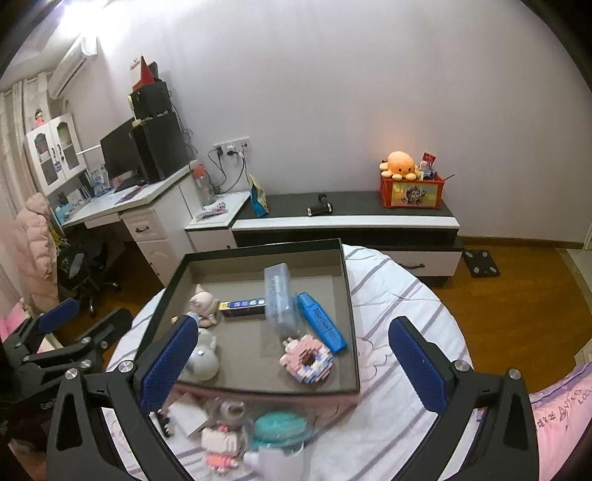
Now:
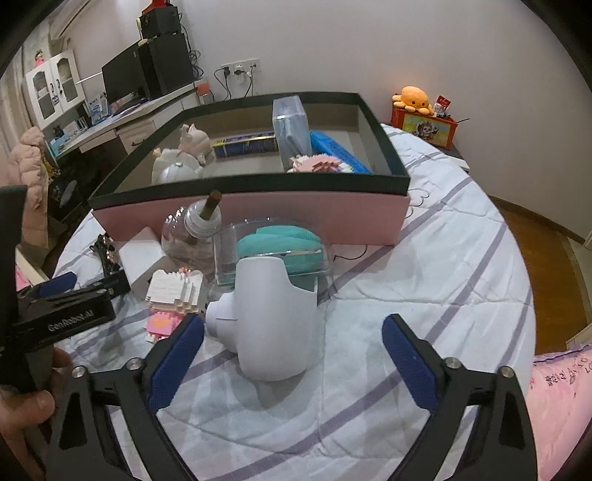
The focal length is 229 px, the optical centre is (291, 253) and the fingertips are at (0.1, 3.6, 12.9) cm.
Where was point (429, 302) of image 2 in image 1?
[375, 442]
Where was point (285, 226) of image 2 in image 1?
[282, 414]
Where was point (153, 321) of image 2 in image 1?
[210, 459]
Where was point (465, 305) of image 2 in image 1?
[404, 438]
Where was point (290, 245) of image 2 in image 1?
[286, 432]
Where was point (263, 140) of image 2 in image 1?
[260, 306]
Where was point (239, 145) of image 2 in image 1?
[241, 310]
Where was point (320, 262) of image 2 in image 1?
[305, 435]
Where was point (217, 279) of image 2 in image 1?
[246, 440]
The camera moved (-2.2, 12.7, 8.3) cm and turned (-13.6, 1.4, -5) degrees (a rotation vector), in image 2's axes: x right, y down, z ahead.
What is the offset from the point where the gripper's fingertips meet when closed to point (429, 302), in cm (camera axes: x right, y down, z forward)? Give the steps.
In image 1: (375, 442)
Lens distortion: too large to triangulate
Estimated depth ≈ 12.7 cm
Right of the camera ≈ 8.9 cm
Down from the camera ≈ 3.2 cm
Offset = (right, down, depth) - fingertips = (8.9, 3.2, 12.7) - (0.1, 3.6, 12.9) = (8.8, -0.4, -0.2) cm
Would closing now pinch that exact spot? no
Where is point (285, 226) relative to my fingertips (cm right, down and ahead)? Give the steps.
In image 1: (282, 414)
Lens distortion: too large to triangulate
Estimated depth ≈ 13.3 cm
Right of the camera = (x - centre x) * depth / focal length = (285 - 291) * 13.3 / 229 = -0.3 cm
Down from the camera = (y - centre y) * depth / focal length = (226 - 253) * 13.3 / 229 = -1.6 cm
Offset = (right, down, depth) - fingertips = (-0.3, -1.6, 13.3) - (0.1, 3.6, 12.9) = (-0.4, -5.2, 0.4) cm
Would closing now pinch that exact spot? no
